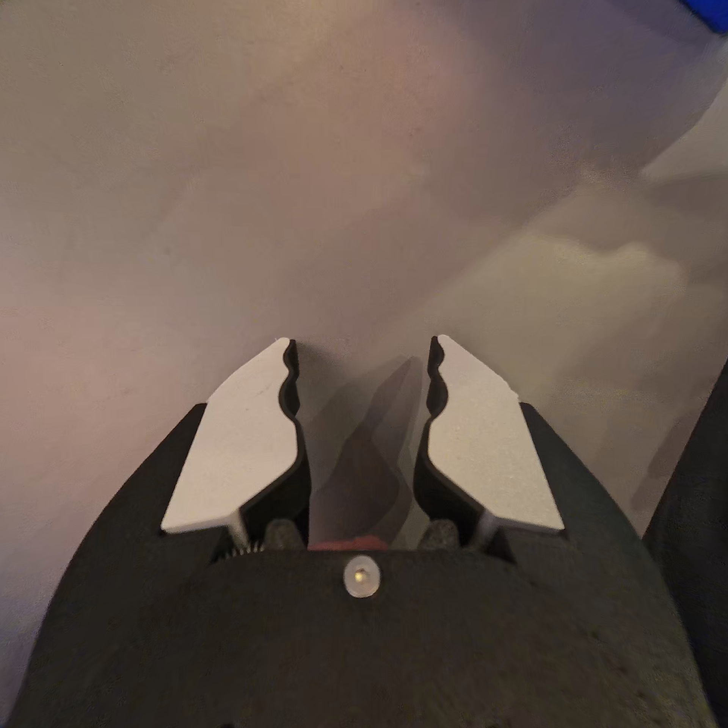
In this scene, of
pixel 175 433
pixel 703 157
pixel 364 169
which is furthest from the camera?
pixel 703 157

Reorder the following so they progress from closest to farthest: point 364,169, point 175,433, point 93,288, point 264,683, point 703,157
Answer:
1. point 264,683
2. point 175,433
3. point 93,288
4. point 364,169
5. point 703,157

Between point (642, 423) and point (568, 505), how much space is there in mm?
149

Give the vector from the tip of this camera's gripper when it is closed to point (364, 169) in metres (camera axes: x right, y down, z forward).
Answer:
(0.000, -0.090, 0.015)

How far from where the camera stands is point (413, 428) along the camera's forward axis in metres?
0.149

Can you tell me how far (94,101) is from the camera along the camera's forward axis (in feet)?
0.469

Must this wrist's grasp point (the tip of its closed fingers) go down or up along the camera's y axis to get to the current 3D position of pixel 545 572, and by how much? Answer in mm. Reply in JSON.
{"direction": "down", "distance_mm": 47}

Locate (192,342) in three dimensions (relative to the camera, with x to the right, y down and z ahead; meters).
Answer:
(-0.078, -0.010, 0.140)

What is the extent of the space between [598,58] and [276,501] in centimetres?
28.9

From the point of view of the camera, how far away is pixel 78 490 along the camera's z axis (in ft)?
0.422

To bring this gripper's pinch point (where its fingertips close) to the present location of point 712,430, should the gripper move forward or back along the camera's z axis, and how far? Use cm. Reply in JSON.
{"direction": "forward", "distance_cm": 2.5}

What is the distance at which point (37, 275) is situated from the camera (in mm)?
133

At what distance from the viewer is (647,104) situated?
0.603ft

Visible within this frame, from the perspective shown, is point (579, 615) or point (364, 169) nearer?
point (579, 615)

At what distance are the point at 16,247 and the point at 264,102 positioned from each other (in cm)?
13.1

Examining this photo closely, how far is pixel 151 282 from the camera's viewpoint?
0.458 ft

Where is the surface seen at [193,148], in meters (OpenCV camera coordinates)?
(-0.082, -0.104, 0.147)

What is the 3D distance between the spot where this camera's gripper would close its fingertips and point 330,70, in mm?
145

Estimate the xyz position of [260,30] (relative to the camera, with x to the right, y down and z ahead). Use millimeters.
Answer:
(-53, -171, 156)

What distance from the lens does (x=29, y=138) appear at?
0.138 metres

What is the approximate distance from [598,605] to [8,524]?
7.82 inches

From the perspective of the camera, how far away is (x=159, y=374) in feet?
0.449

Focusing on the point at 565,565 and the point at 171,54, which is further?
the point at 171,54

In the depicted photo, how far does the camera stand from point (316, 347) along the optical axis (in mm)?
147

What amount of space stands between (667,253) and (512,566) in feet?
0.714
